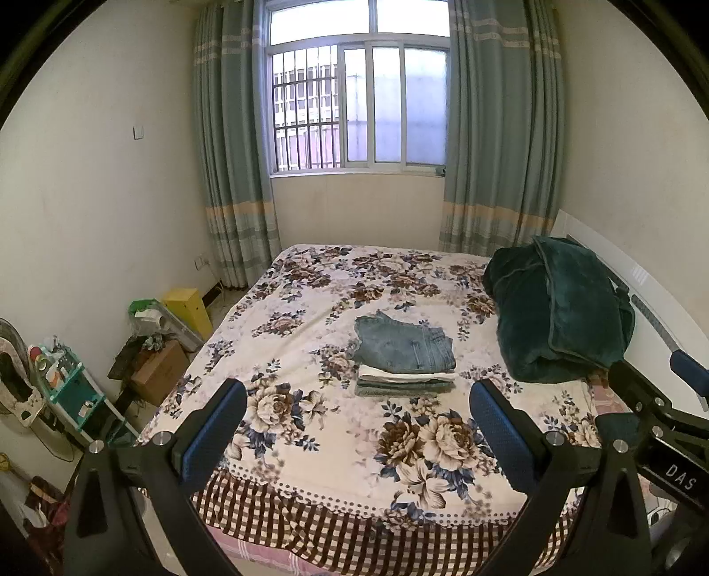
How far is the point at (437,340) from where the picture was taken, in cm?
87.9 cm

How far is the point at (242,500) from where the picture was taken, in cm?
55.6 cm

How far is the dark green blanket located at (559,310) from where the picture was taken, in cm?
81.0 cm

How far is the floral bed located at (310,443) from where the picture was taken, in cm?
73.4 cm

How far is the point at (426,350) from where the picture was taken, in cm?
84.8 cm

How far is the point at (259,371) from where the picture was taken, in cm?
98.2 cm

